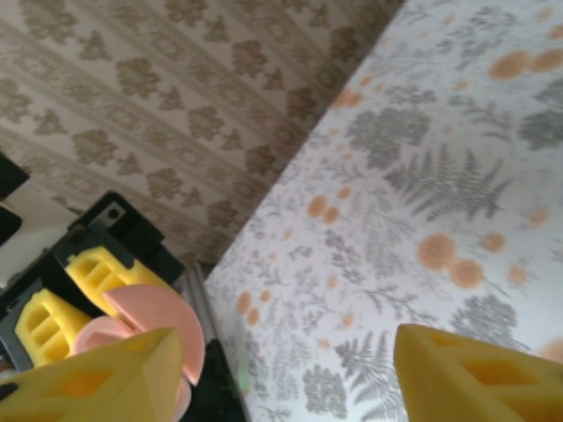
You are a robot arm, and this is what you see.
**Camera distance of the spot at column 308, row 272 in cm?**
49.8 cm.

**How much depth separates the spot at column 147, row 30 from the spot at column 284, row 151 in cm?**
18.9 cm.

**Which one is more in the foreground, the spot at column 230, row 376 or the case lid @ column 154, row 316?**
The case lid @ column 154, row 316.

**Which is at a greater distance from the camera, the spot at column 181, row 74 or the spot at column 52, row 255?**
The spot at column 181, row 74.

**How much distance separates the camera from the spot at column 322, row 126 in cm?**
63.5 cm.

